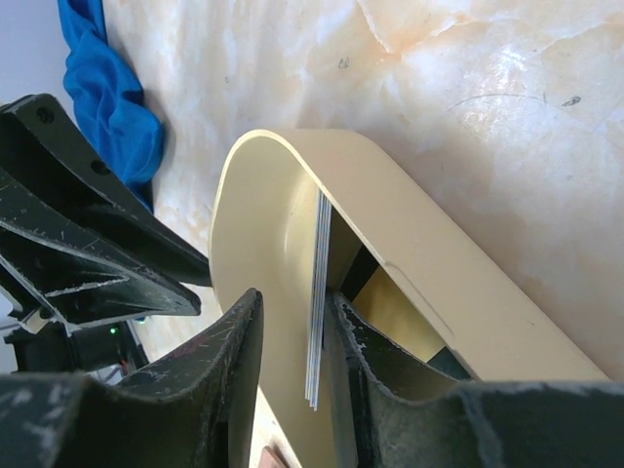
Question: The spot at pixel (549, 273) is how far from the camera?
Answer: About 4.5 inches

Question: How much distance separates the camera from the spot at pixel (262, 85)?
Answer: About 8.4 inches

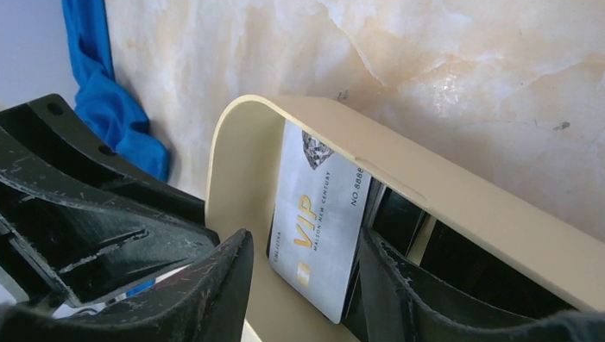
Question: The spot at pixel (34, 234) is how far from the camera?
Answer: About 6.9 inches

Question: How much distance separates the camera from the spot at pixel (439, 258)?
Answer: About 5.1 inches

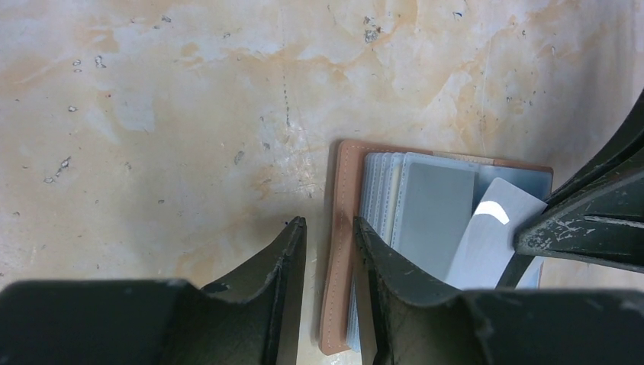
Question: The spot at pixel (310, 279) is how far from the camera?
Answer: About 6.2 inches

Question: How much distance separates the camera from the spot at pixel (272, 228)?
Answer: About 5.8 inches

